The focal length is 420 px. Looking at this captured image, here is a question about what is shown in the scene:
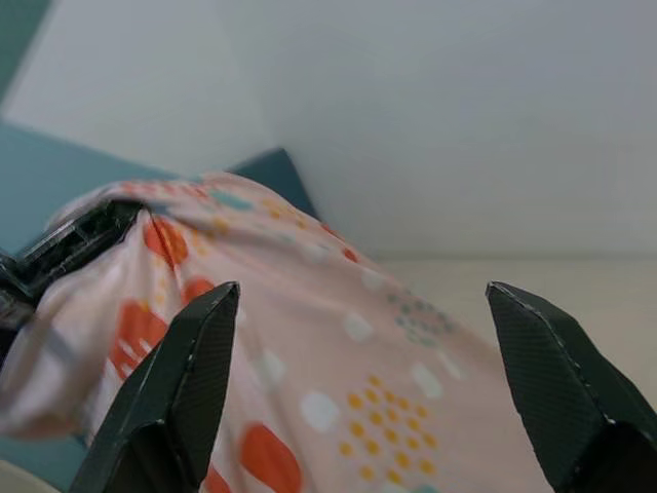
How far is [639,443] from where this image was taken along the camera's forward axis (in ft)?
0.22

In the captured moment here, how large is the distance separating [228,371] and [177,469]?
27 millimetres

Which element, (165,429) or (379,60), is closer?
(165,429)

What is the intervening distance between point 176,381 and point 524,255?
903 millimetres

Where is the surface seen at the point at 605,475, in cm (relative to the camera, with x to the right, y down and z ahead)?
(4.7, 4.0, 7.1)

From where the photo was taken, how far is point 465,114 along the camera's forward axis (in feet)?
2.64

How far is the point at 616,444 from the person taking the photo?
0.223 feet

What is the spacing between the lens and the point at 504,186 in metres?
0.83

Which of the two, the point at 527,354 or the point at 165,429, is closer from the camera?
the point at 165,429

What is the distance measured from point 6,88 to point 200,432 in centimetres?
105.6

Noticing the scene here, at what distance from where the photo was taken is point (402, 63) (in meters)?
0.82

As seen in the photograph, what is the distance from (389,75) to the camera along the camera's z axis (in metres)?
0.84

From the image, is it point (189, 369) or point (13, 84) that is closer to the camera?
point (189, 369)

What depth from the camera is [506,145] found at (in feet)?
2.60

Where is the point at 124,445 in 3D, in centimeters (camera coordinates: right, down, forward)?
(-3.1, 3.1, 6.3)

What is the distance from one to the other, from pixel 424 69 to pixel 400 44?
66 mm

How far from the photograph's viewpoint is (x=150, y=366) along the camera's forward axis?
7.8 centimetres

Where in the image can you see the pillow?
[339,359]
